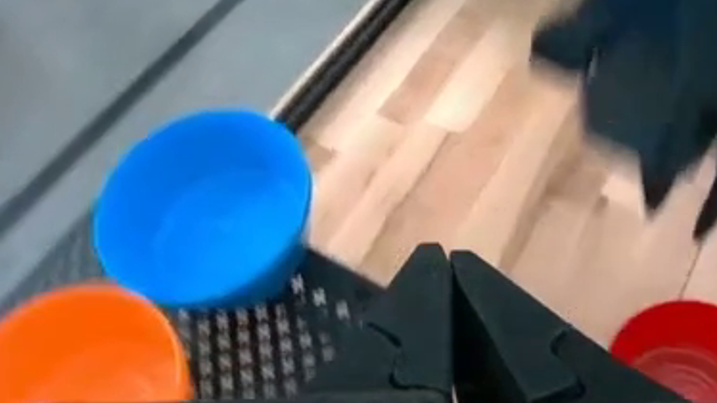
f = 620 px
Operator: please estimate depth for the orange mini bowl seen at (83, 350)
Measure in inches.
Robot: About 12.5 in
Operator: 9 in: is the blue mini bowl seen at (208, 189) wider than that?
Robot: No
